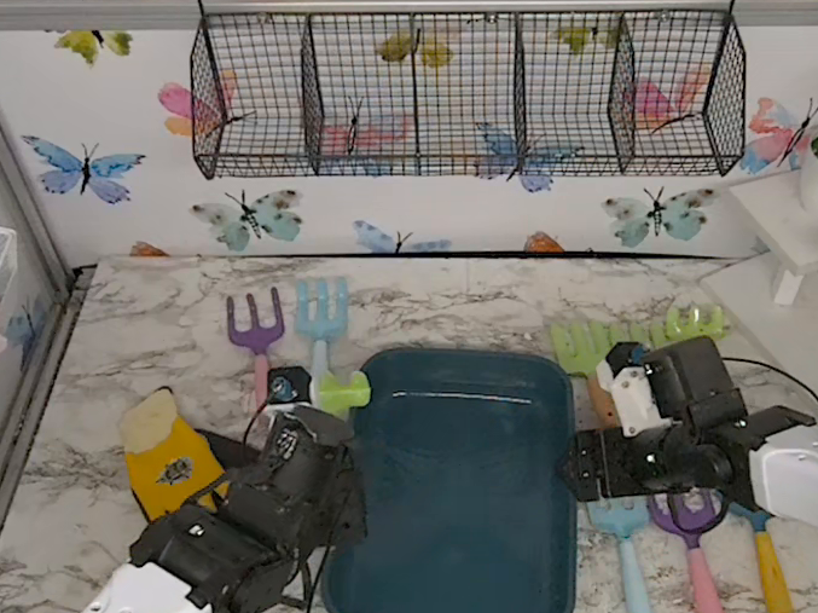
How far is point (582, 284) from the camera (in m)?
1.233
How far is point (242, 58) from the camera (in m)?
0.975
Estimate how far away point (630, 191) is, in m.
1.212
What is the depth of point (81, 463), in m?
1.050
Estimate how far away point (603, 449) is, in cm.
84.4
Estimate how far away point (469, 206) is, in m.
1.220
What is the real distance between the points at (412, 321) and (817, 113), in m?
0.556
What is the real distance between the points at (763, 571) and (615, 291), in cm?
43.4
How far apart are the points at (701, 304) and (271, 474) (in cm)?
76.2
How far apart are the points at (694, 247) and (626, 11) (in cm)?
41.1
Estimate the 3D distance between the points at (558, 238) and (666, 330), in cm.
21.7
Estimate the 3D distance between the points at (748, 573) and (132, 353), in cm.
78.1
